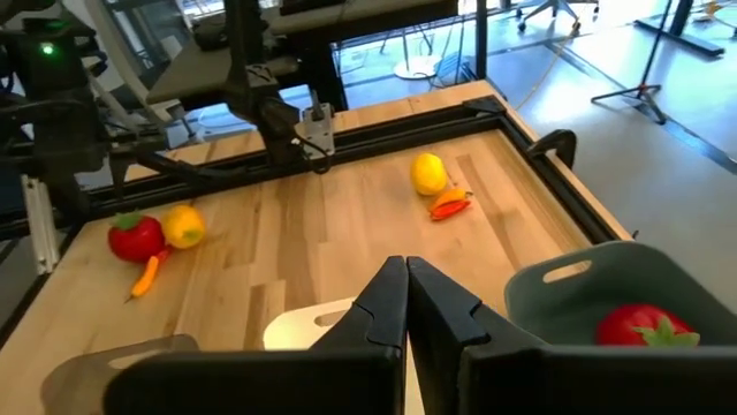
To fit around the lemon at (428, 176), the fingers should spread 49 millimetres.
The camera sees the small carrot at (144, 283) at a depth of 486 millimetres.
